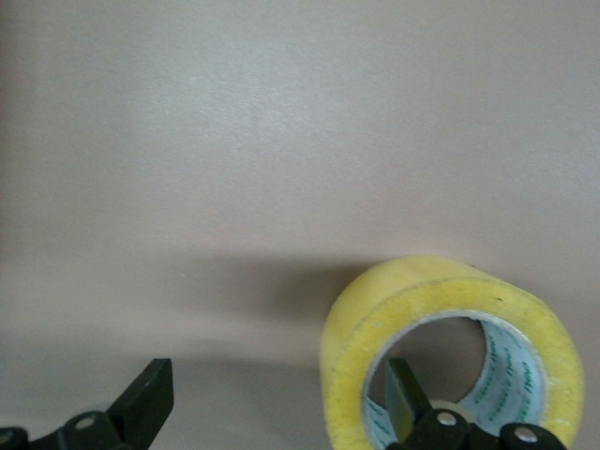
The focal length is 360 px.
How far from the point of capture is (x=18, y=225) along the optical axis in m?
0.186

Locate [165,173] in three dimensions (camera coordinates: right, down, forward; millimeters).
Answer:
(-70, -28, 185)

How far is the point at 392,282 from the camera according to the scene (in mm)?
158

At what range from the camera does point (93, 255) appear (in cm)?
18.9

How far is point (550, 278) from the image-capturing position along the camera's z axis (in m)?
0.195

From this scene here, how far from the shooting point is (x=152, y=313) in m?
0.193

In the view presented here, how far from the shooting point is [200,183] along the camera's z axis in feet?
0.611

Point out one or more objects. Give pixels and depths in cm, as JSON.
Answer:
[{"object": "tape", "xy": [412, 310], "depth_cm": 14.7}]

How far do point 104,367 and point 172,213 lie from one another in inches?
3.67

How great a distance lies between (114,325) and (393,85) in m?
0.192

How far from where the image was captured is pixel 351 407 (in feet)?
0.498

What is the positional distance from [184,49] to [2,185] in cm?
11.6

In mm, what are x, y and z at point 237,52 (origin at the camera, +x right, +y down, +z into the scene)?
(-32, -88, 180)

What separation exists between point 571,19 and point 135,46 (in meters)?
0.217

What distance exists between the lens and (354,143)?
0.185 metres
